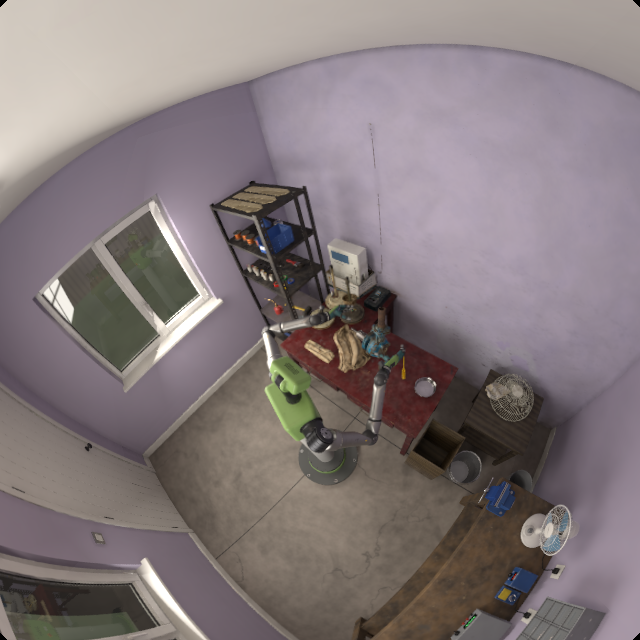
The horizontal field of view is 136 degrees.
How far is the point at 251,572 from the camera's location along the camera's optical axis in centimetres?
157.3

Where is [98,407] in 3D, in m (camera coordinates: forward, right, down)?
(1.805, -2.043, 0.807)

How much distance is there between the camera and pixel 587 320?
42.81 inches

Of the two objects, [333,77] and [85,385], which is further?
[85,385]

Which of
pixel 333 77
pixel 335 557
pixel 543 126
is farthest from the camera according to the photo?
pixel 335 557

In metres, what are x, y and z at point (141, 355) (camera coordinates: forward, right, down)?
(2.116, -1.660, 0.330)

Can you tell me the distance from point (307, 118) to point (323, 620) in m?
3.953

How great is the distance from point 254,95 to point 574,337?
3.045m

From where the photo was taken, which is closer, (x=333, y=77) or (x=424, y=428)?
(x=333, y=77)

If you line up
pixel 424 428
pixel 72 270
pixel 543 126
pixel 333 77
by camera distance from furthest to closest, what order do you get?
pixel 72 270, pixel 424 428, pixel 333 77, pixel 543 126

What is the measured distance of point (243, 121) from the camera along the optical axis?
178.5cm

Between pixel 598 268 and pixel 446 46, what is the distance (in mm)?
1381

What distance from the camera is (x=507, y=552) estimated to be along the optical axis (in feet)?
2.660

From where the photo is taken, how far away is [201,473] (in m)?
2.274

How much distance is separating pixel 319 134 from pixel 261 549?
340.4 cm

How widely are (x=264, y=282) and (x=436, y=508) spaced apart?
248.0cm

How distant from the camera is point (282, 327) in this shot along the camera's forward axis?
1.672 m

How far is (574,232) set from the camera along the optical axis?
0.903 meters

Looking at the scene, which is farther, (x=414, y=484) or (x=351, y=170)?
(x=414, y=484)

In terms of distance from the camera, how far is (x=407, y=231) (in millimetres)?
1783

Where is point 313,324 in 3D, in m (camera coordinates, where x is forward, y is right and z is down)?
(1.621, -0.039, 0.027)

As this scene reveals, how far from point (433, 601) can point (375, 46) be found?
9.569 ft

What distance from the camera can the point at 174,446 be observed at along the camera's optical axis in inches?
98.68
